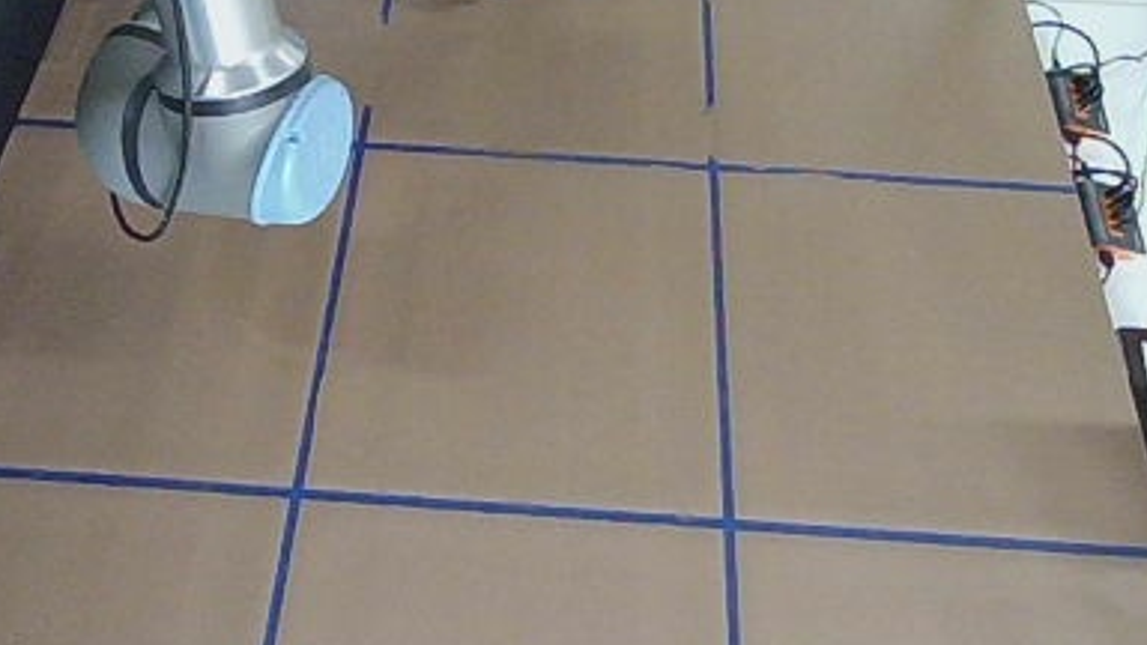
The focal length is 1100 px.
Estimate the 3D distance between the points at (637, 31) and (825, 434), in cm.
54.2
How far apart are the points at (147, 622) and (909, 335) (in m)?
0.775
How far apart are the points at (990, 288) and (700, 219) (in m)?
0.308
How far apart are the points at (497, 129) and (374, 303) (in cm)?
25.9
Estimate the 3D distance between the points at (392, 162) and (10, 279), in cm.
42.0
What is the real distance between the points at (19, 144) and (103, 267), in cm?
20.2
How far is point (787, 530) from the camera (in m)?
1.003
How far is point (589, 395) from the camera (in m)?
1.078
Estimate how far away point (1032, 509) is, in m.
1.010
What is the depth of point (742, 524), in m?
1.003
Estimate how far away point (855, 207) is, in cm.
120.3
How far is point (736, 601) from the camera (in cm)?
96.5
